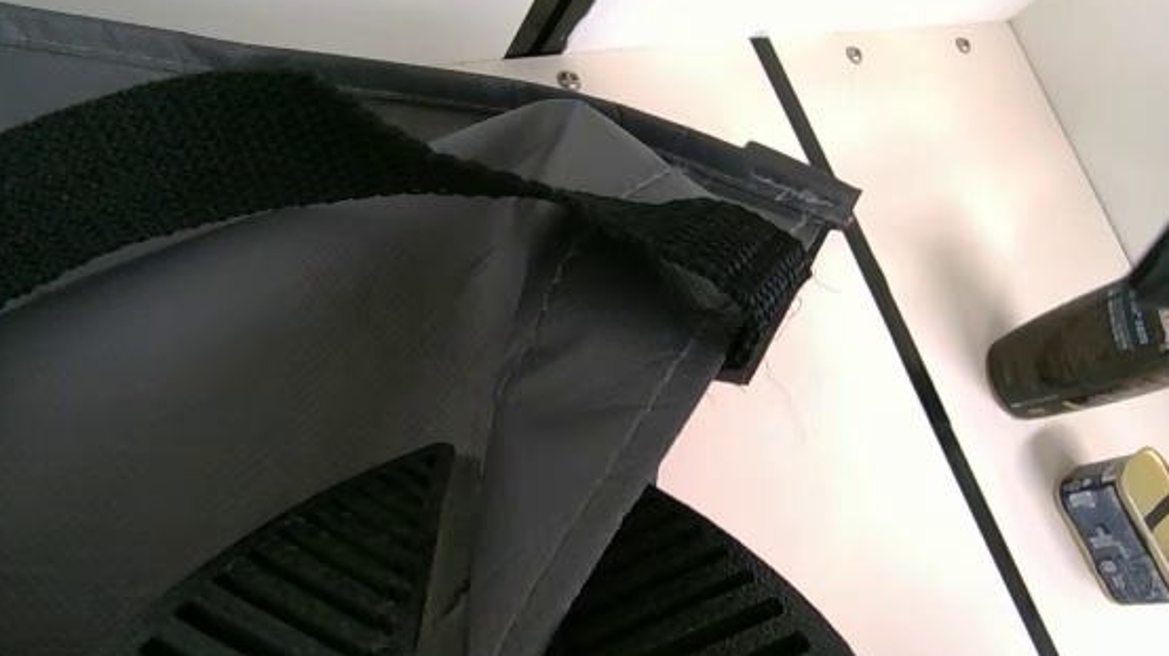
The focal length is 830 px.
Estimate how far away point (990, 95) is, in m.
0.675
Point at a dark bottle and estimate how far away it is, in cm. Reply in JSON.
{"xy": [1100, 349], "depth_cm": 49.9}
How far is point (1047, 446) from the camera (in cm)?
57.5
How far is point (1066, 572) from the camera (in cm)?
54.6
